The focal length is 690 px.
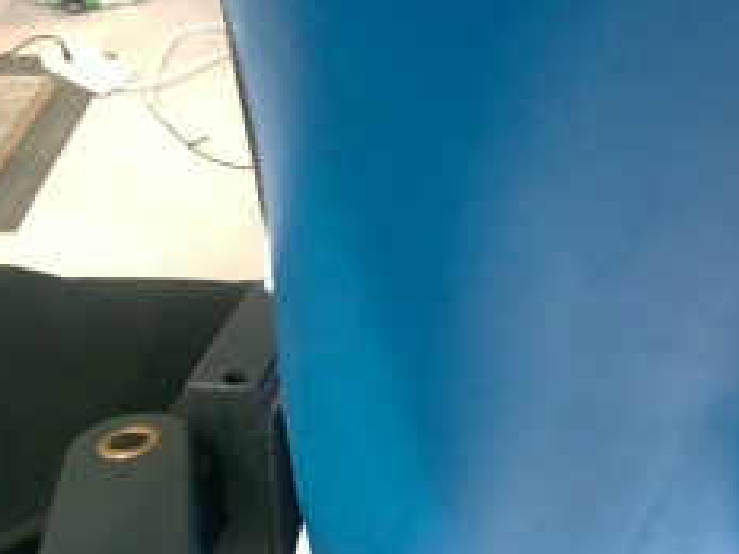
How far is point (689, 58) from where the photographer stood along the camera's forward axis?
37 mm

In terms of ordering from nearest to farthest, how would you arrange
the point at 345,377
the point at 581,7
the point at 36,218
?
the point at 581,7 < the point at 345,377 < the point at 36,218

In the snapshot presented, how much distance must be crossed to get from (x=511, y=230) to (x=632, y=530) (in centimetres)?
3.2

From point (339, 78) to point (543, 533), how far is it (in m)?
0.04

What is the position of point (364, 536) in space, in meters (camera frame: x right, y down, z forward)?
(0.000, 0.025, 0.068)

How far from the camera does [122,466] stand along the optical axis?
0.07 m

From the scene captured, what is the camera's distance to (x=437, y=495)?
2.38 inches

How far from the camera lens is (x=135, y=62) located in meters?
2.24

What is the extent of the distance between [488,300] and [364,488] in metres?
0.03

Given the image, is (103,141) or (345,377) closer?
(345,377)

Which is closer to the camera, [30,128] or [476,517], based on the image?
[476,517]

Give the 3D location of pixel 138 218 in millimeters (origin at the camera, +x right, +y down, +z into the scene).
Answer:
(-538, -139, 1681)

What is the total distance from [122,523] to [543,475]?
37 mm

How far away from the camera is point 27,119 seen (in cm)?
202.1

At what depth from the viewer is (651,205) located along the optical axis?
0.04 metres

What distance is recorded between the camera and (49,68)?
89.80 inches

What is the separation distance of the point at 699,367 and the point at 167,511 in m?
0.05

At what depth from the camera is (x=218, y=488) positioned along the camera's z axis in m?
0.08

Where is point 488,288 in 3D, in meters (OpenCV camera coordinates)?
(0.008, 0.001, 0.047)

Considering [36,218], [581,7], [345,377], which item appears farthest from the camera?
[36,218]

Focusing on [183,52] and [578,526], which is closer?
[578,526]

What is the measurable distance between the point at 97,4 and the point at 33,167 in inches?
41.29

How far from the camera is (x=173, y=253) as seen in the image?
1.57 m
